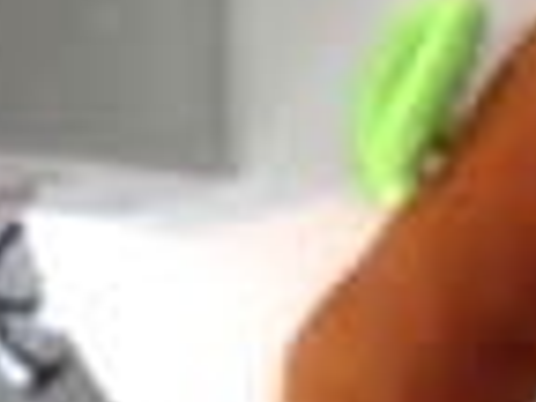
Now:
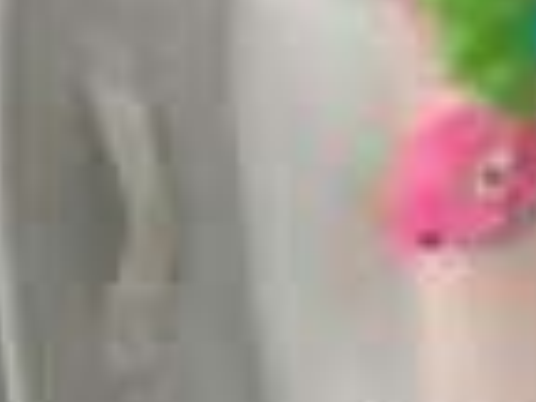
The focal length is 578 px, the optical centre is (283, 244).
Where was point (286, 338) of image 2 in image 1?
[263, 32]
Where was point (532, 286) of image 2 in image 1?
out of view
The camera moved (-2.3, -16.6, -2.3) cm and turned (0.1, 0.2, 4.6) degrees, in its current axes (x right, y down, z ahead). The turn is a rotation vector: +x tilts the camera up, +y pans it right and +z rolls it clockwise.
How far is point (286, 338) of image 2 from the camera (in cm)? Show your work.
Match in image 1: (263, 32)
Lens distortion: too large to triangulate
Depth ≈ 32.3 cm
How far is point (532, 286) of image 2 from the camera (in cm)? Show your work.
Match in image 1: out of view, so can't triangulate
Depth ≈ 24.3 cm
